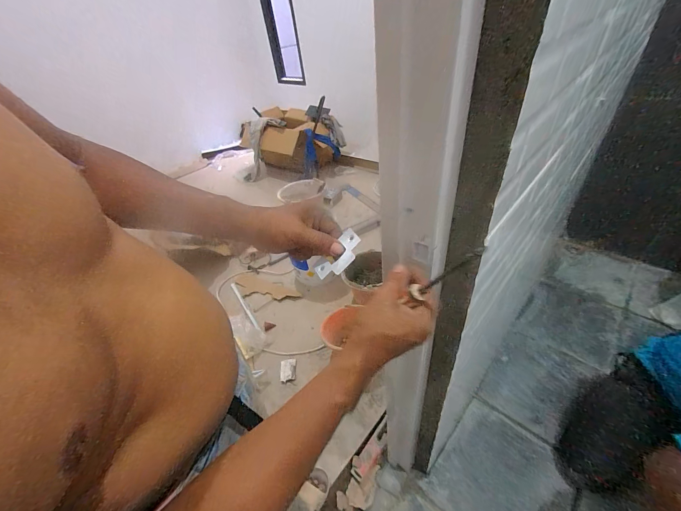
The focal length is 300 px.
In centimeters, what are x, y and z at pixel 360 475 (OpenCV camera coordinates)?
(6.4, 71.8, 96.8)

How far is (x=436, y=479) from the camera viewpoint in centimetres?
92.6

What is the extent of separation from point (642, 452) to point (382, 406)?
759mm

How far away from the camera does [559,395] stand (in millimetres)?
1072

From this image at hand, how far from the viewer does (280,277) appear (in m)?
1.64

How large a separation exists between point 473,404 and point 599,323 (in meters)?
0.68

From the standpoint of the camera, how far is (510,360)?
1214 mm

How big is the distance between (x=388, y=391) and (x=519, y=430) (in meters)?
0.46

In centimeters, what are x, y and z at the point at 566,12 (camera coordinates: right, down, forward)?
(19.0, -20.5, 25.1)

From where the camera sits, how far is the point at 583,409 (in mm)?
1014

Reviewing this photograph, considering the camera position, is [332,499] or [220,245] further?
[220,245]

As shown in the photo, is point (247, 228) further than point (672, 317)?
No

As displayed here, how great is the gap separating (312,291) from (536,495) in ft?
3.67

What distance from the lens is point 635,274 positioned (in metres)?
1.41

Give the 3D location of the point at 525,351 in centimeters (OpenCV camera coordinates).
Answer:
(76.1, 39.5, 122.5)

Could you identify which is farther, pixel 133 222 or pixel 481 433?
pixel 481 433

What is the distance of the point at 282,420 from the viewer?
301mm

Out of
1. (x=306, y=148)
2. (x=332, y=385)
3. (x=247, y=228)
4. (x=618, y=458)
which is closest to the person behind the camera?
(x=332, y=385)

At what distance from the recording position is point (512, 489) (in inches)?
36.01

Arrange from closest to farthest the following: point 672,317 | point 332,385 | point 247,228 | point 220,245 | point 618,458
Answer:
1. point 332,385
2. point 247,228
3. point 618,458
4. point 672,317
5. point 220,245

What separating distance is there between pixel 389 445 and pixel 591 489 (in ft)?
1.95

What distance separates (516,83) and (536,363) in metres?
1.25

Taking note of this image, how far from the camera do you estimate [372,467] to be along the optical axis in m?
0.98
